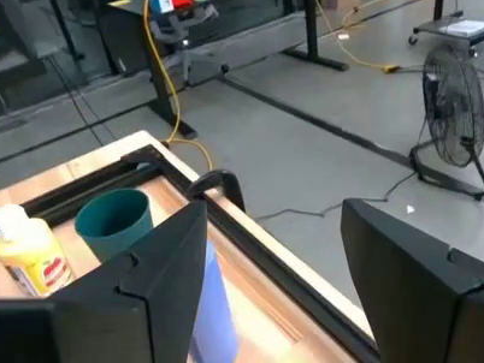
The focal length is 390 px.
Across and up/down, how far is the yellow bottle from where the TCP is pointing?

I'd say 0.211 m left and 0.156 m down.

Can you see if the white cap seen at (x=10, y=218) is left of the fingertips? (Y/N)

Y

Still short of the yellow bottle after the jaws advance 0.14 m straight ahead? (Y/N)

Y

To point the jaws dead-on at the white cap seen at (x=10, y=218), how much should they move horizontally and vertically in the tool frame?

It's 0.223 m left and 0.129 m down in the gripper's frame.

